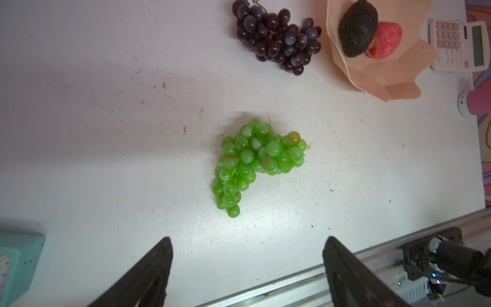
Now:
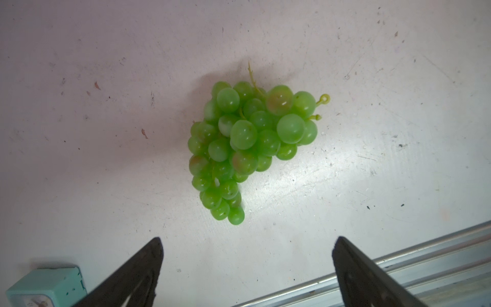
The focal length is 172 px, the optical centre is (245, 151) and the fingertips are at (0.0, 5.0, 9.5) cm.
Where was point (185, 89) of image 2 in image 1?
[225, 114]
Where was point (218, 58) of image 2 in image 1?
[250, 106]
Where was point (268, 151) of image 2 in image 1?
[281, 162]
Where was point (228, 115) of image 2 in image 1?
[258, 138]
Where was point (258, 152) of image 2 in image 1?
[277, 161]
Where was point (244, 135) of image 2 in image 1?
[274, 149]
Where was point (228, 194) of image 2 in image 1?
[243, 188]
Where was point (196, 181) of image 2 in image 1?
[223, 172]
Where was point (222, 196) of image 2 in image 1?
[238, 188]
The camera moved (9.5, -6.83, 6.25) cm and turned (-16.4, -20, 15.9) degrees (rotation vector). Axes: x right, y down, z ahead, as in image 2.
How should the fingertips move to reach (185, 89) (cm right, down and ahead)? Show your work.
In image 1: (225, 114)
Lens distortion: small
With the camera's turn undone = (225, 114) rotated by (16.4, 20, -15.9) degrees = (268, 56)
Parallax in x = 268 - 185 = 83 px
Pixels from centre = 268 - 245 = 23 px
Depth = (focal length * move right - pixels from centre * move ahead) / parallax = (172 * 9.5 - 23 * 6.25) / 83 = (1634 - 143.75) / 83 = 1490.25 / 83 = 18.0 cm
Right of the camera: about -6.4 cm
Down from the camera: about -6.0 cm
Offset = (right, down, depth) - fingertips = (-6.4, -6.0, 18.0) - (0.0, 5.0, 9.5) = (-6.4, -11.0, 8.5) cm
Is that point where the fingertips would close? no
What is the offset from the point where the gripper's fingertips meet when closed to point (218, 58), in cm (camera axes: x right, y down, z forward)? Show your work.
In image 1: (250, 106)
Lens distortion: small
With the camera's turn undone = (250, 106) rotated by (16.4, 20, -15.9) degrees = (294, 33)
Parallax in x = 294 - 218 = 76 px
Pixels from centre = 294 - 245 = 49 px
Depth = (focal length * move right - pixels from centre * move ahead) / parallax = (172 * 9.5 - 49 * 6.25) / 76 = (1634 - 306.25) / 76 = 1327.75 / 76 = 17.5 cm
Right of the camera: about -2.8 cm
Down from the camera: about -8.9 cm
Offset = (right, down, depth) - fingertips = (-2.8, -8.9, 17.5) - (0.0, 5.0, 9.5) = (-2.8, -13.9, 8.0) cm
Is that point where the fingertips would close? no
